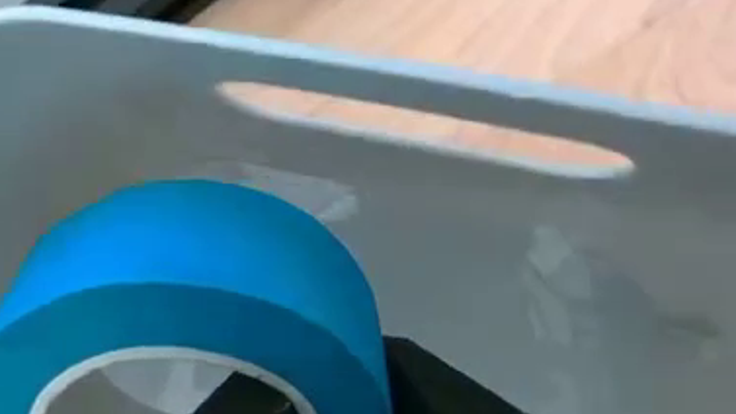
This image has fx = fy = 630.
Operator: Camera-to-spot at column 613, row 38 range (cm)? Roughly is fine.
Robot: 15 cm
Operator: depth from camera for the spot at column 364, row 307
[cm] Roughly is fine.
Robot: 9 cm
Operator: Find the distance between the spot at column 364, row 307 and the spot at column 243, row 241. [cm] Roughly is fine.
Robot: 2 cm
